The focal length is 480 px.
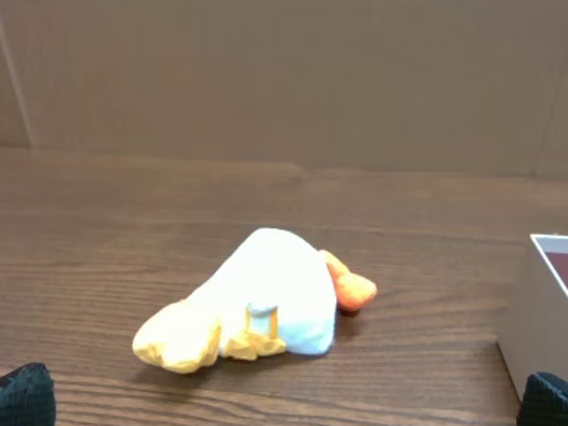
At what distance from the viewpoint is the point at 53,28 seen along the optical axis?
1.882 ft

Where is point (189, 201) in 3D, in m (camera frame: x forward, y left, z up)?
(0.528, 0.103, 0.013)

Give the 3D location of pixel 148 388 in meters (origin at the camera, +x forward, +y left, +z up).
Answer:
(0.305, 0.087, -0.112)

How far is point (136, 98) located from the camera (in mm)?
603

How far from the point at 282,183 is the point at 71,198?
237 millimetres

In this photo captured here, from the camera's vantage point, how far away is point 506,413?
28.8 cm

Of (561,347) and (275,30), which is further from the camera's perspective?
(275,30)

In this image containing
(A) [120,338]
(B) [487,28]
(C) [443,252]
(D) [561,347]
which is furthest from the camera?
(B) [487,28]

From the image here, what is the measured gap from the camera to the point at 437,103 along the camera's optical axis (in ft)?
1.84

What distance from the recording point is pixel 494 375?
315mm

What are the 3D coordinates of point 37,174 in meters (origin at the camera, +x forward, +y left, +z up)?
(0.586, 0.300, 0.047)

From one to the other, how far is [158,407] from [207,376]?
0.04 metres

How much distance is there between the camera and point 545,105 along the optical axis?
21.50 inches

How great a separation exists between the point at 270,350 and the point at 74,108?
0.46m

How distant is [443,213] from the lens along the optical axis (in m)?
0.51

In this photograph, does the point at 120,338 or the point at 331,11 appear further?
the point at 331,11

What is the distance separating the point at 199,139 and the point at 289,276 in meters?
0.36

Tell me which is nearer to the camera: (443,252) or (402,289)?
(402,289)

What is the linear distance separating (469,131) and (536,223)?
139 mm

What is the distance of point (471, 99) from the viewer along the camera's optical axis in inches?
21.79

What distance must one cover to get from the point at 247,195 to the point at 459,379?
1.011 feet

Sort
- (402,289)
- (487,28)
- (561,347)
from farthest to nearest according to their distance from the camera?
(487,28) > (402,289) > (561,347)

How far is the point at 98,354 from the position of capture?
329 mm
